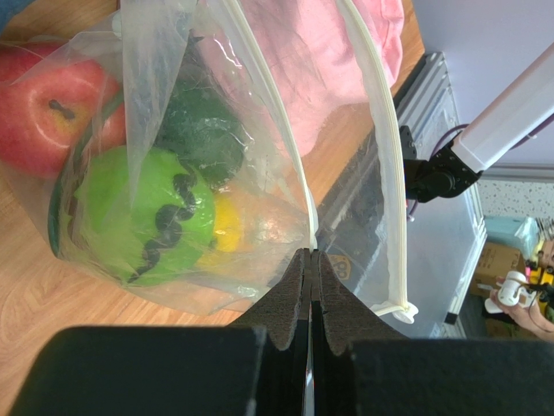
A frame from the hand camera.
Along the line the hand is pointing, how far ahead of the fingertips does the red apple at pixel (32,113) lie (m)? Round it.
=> 0.09 meters.
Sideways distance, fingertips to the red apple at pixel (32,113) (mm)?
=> 155 millimeters to the left.
